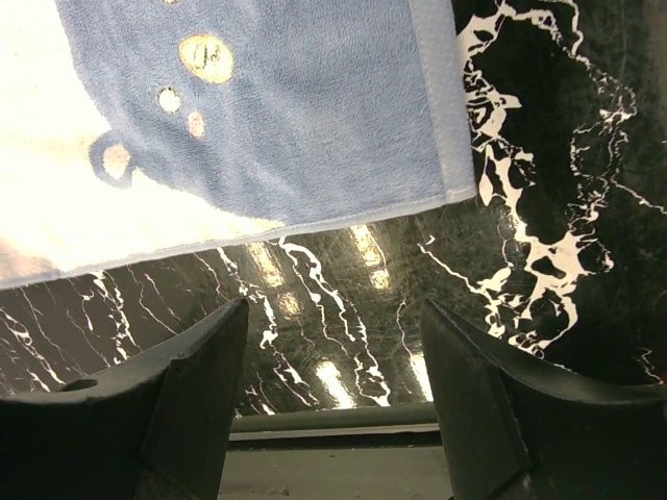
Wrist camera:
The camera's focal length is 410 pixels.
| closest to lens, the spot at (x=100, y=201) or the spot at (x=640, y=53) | the spot at (x=640, y=53) |
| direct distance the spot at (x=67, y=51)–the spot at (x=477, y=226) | 25.3 cm |
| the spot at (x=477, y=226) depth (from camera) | 21.4 cm |
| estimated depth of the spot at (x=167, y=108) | 23.2 cm |
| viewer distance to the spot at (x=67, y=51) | 23.3 cm |
